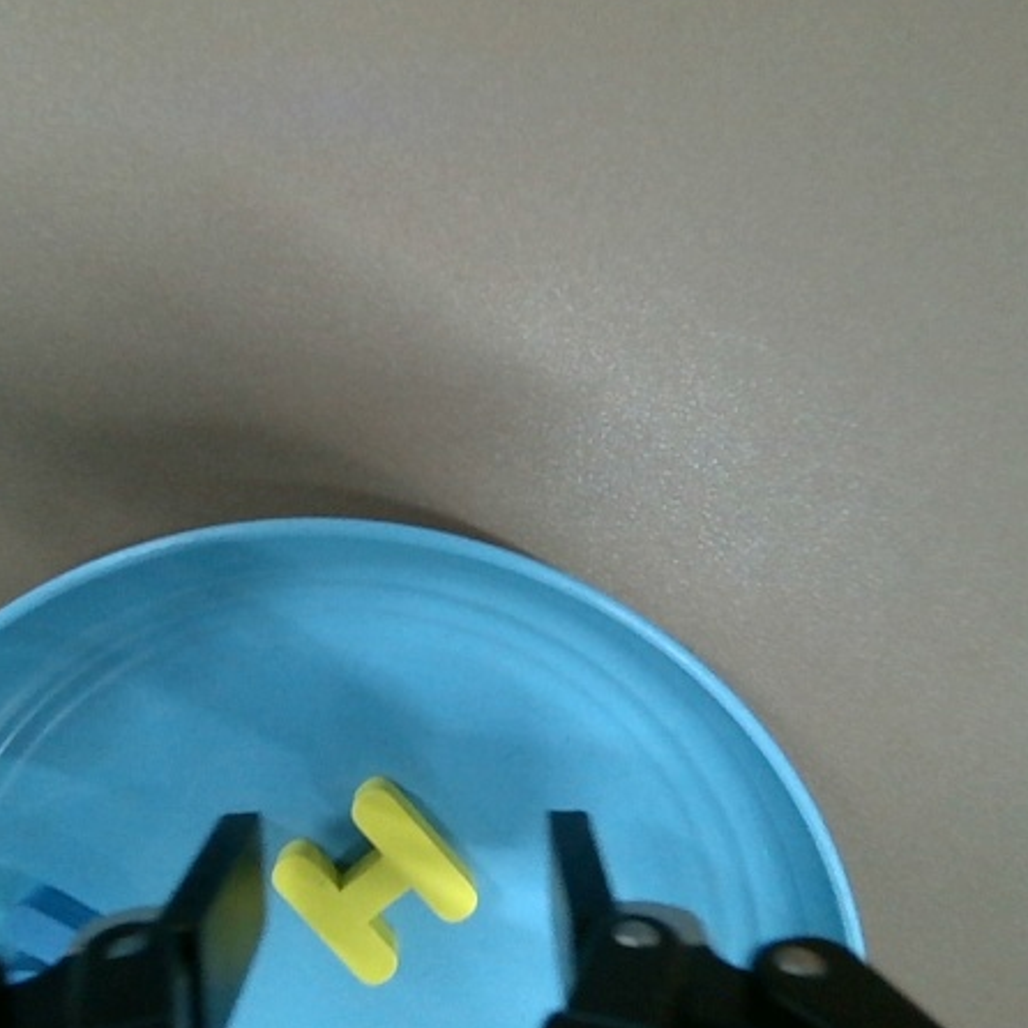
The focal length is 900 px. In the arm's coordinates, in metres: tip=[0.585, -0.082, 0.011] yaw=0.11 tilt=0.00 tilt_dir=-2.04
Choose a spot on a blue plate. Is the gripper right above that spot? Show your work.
Blue plate: at (245, 667)
Where the gripper would land: (405, 845)
Error right in the picture ≈ -0.031 m
Error up in the picture ≈ 0.033 m
Picture right, in the arm's axes = (cos(yaw), sin(yaw)) = (cos(0.11), sin(0.11)) = (0.994, 0.110)
Picture up, in the arm's axes = (-sin(yaw), cos(yaw)) = (-0.110, 0.994)
Move = error right × picture right + error up × picture up = -0.031 × (0.994, 0.110) + 0.033 × (-0.110, 0.994) = (-0.034, 0.029) m
Goal = tip + move = (0.585, -0.082) + (-0.034, 0.029) = (0.551, -0.053) m
Length of the move = √((-0.034)² + 0.029²) = 0.045 m
Lined up (within 0.02 m)? 0.045 ≥ 0.02, so no
